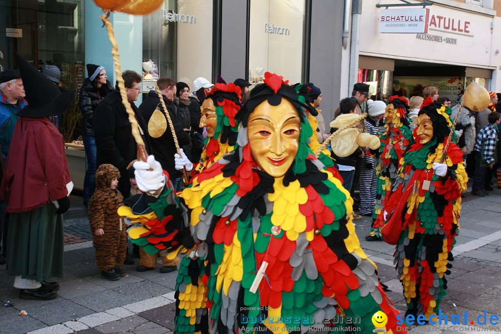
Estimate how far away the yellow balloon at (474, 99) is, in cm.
491.0
